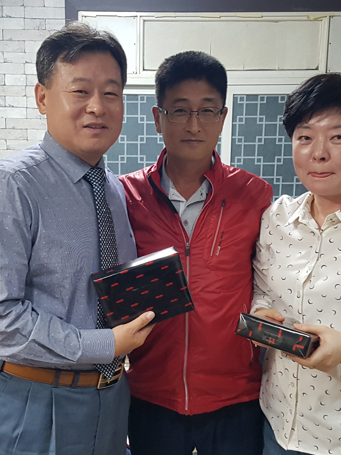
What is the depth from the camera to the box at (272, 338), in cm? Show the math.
Opposite edges: (237, 323), (315, 348)
Physical size across the view ≈ 13.5 cm
Apparent size = √((315 - 237)² + (348 - 323)²) = 82 px
Focal length ≈ 640 px
Depth = focal length · physical size / apparent size = 640 · 13.5 / 82 = 105.4 cm
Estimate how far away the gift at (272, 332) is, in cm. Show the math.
Opposite edges: (237, 323), (315, 348)
Physical size across the view ≈ 13.5 cm
Apparent size = √((315 - 237)² + (348 - 323)²) = 82 px
Depth = focal length · physical size / apparent size = 640 · 13.5 / 82 = 105.4 cm
